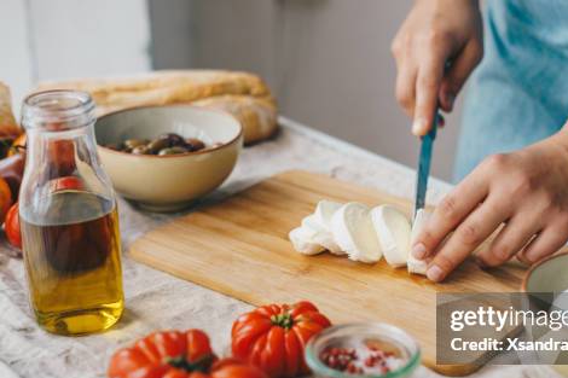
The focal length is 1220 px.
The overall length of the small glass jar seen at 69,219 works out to 17.7 cm.
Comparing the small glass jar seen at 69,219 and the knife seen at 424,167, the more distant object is the knife.
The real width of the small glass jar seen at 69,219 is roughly 7.1 cm.
